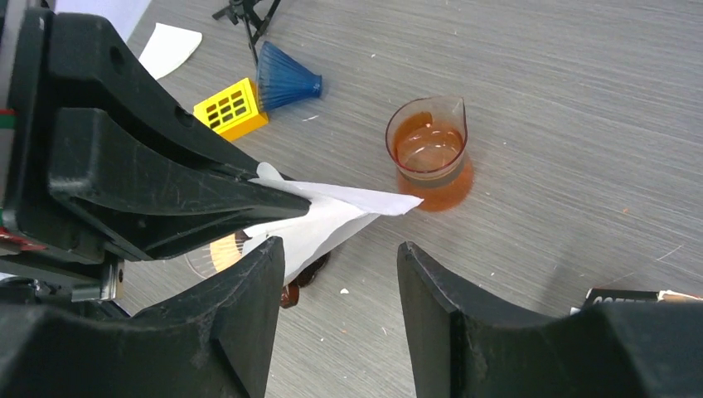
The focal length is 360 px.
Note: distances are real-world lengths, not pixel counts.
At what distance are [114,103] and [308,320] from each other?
0.382 m

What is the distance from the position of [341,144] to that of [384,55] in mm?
138

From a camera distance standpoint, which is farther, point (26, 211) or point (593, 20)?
point (593, 20)

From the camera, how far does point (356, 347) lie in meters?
0.418

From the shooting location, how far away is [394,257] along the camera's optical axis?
1.407 feet

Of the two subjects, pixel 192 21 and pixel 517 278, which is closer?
pixel 517 278

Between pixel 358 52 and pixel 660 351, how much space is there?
1.730 ft

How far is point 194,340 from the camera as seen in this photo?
2.43 inches

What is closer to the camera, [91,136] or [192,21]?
[91,136]

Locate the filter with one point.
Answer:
(217, 251)

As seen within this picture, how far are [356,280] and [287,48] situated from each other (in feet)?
1.191

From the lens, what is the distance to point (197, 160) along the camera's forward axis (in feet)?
0.451

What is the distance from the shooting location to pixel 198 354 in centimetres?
6.3

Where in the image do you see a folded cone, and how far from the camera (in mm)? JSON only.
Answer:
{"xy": [332, 211], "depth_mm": 185}

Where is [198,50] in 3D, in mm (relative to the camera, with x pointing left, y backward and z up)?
(250, -600, 257)

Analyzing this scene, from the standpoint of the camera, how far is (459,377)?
7.0 cm

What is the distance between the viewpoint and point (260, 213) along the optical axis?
0.175 meters

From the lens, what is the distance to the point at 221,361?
75mm

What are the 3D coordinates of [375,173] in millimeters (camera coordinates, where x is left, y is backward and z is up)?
(-36, -460, 38)
